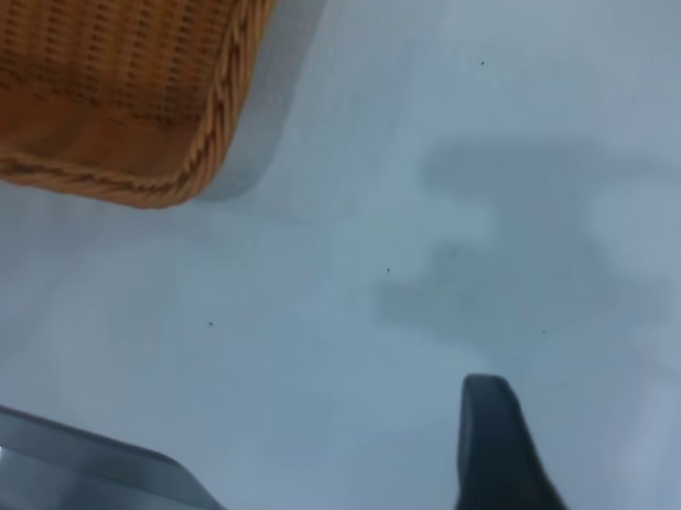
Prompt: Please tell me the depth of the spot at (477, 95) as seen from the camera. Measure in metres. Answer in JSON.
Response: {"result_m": 0.367}

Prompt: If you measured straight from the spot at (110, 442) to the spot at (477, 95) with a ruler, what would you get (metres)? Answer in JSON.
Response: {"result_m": 0.294}

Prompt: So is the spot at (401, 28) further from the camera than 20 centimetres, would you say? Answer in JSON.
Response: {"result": true}

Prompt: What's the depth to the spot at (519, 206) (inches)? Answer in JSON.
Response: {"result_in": 14.6}

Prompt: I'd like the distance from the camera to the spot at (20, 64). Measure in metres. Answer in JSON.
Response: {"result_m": 0.368}

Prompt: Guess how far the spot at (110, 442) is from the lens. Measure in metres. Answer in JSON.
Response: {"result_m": 0.404}

